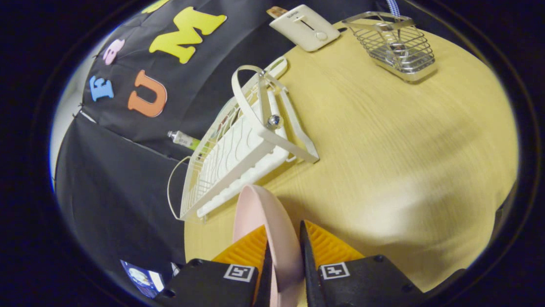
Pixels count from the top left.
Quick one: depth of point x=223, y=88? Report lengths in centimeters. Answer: It's roughly 71.2 centimeters from the lens.
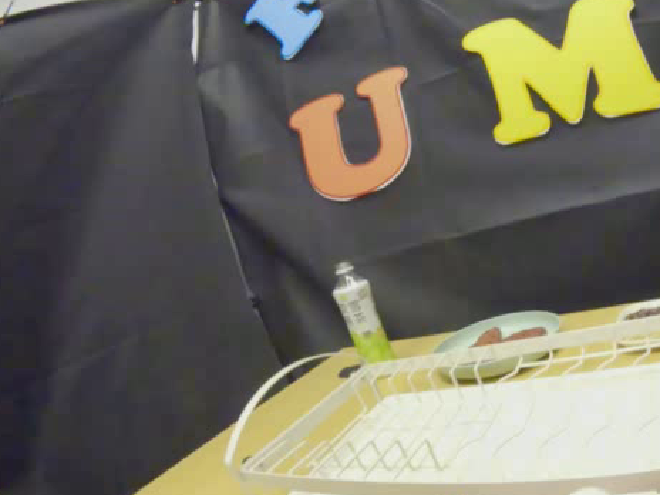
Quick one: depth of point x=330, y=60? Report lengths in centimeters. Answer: It's roughly 101.5 centimeters from the lens.
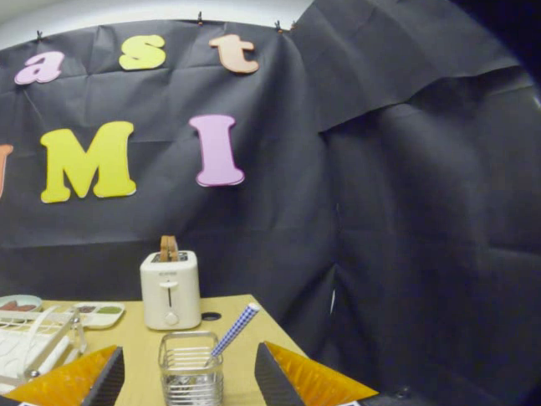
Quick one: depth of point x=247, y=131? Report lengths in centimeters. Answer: It's roughly 96.3 centimeters from the lens.
